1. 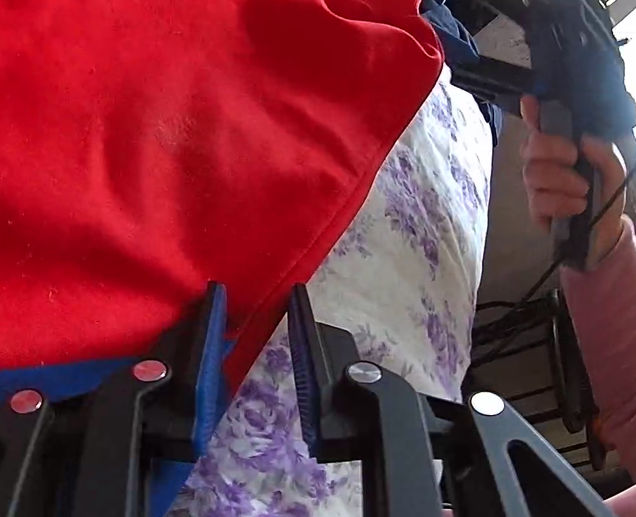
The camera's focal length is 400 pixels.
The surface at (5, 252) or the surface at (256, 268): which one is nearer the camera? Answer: surface at (5, 252)
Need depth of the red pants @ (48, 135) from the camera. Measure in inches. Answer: 3.5
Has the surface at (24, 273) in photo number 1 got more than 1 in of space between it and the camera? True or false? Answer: True.
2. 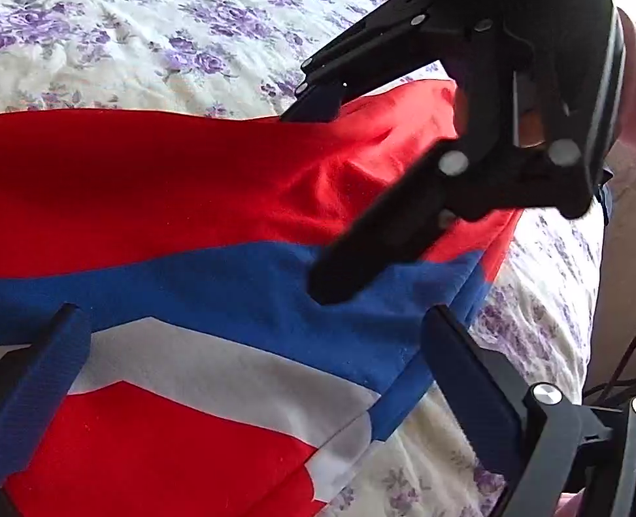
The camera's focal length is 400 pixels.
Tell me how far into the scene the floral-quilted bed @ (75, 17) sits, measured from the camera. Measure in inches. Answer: 6.9
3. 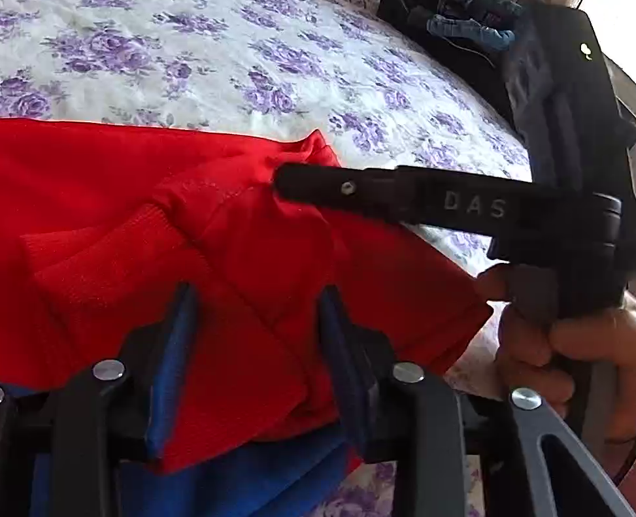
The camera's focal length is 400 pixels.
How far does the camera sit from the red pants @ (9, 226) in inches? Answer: 4.3
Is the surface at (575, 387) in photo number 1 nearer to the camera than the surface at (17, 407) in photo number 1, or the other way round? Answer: surface at (17, 407) in photo number 1
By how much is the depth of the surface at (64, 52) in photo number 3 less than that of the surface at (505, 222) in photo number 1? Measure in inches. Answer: 32.6
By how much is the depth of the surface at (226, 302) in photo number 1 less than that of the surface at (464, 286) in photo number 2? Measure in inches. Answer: 3.3
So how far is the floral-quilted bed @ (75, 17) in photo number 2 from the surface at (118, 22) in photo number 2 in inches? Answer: 1.1
